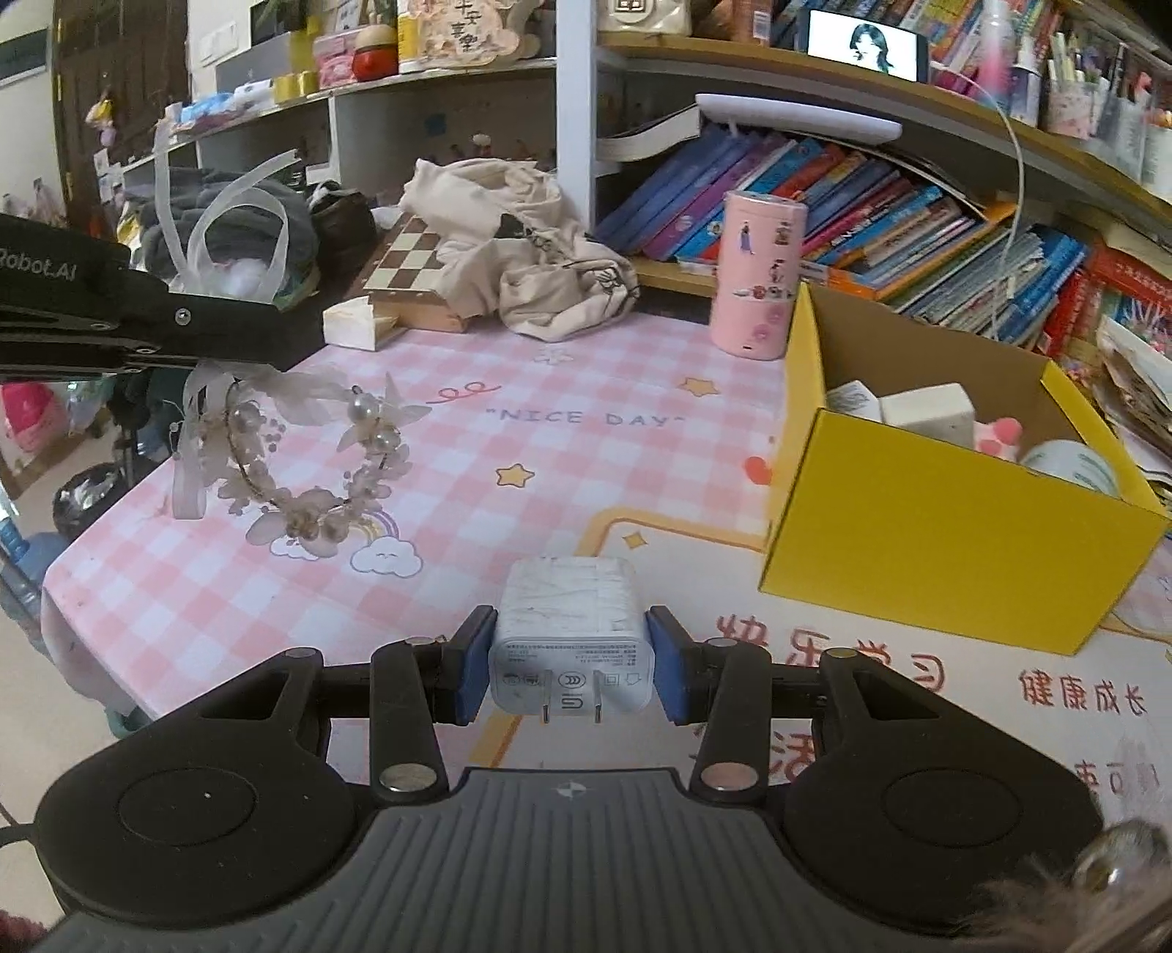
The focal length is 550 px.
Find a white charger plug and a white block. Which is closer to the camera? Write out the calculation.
White charger plug: pixel (564, 600), depth ≈ 13.0 cm
White block: pixel (360, 322), depth ≈ 52.2 cm
Depths: 13.0 < 52.2
Answer: white charger plug
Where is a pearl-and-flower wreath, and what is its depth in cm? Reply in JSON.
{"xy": [308, 469], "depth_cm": 37.7}
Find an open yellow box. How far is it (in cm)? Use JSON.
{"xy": [945, 528], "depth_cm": 22.2}
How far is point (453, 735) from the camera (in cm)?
22.5
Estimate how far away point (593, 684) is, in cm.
11.7
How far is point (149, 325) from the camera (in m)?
0.097
